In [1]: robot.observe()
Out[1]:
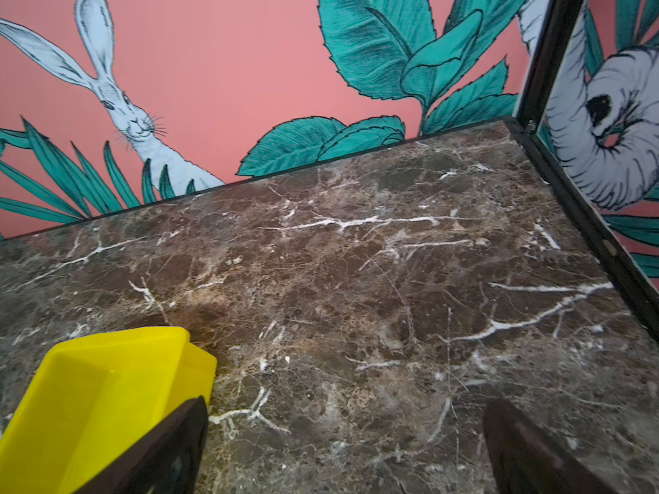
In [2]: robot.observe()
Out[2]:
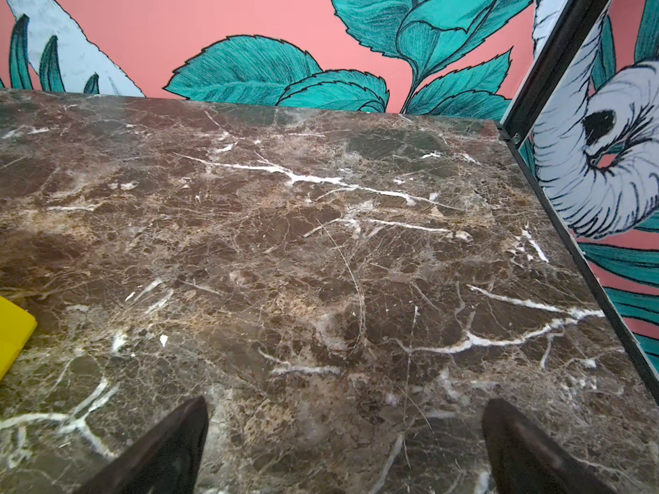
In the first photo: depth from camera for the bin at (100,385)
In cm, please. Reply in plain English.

I'd say 34.9 cm.

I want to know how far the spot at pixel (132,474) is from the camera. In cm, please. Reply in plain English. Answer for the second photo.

6.4 cm from the camera.

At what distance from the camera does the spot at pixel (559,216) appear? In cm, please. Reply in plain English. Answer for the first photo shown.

Looks like 32.1 cm.

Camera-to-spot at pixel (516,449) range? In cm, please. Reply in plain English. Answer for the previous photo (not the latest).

It's roughly 7.2 cm from the lens.

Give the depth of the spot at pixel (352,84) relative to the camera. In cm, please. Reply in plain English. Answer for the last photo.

40.4 cm, roughly.

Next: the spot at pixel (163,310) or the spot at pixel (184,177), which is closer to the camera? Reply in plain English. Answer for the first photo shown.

The spot at pixel (163,310).

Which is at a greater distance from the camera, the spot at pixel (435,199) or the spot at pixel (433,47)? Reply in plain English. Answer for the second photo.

Probably the spot at pixel (433,47).

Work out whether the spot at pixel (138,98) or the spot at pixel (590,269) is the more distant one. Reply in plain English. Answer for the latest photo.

Farther: the spot at pixel (138,98)

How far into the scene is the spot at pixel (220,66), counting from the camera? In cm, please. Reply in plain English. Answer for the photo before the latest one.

The spot at pixel (220,66) sits about 42.1 cm away.

